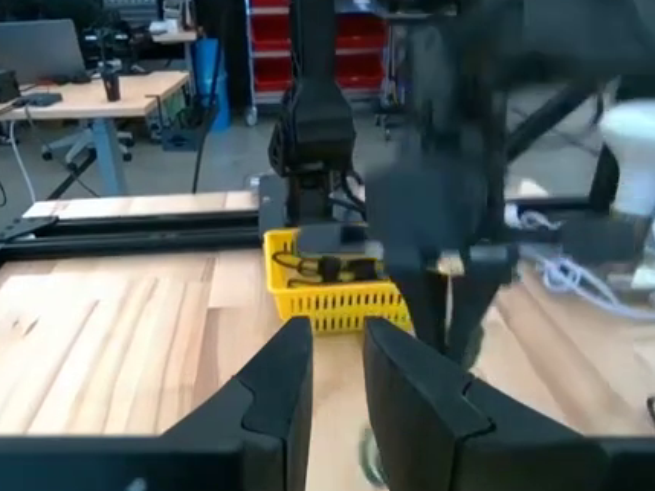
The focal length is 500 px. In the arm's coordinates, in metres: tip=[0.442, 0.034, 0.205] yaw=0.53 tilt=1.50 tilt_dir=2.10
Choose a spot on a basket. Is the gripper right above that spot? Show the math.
Basket: pixel (338, 305)
Spot straight below the gripper: below the picture
Offset right in the picture ≈ 0.019 m
Offset up in the picture ≈ 0.274 m
Picture right, in the arm's axes = (cos(yaw), sin(yaw)) = (cos(0.53), sin(0.53)) = (0.863, 0.506)
Picture up, in the arm's axes = (-sin(yaw), cos(yaw)) = (-0.506, 0.863)
Move = offset right × picture right + offset up × picture up = 0.019 × (0.863, 0.506) + 0.274 × (-0.506, 0.863) = (-0.122, 0.246) m
New position = tip + move = (0.442, 0.034) + (-0.122, 0.246) = (0.320, 0.280) m
Distance to move = √((-0.122)² + 0.246²) = 0.275 m
Lined up (within 0.02 m)? 0.275 ≥ 0.02, so no
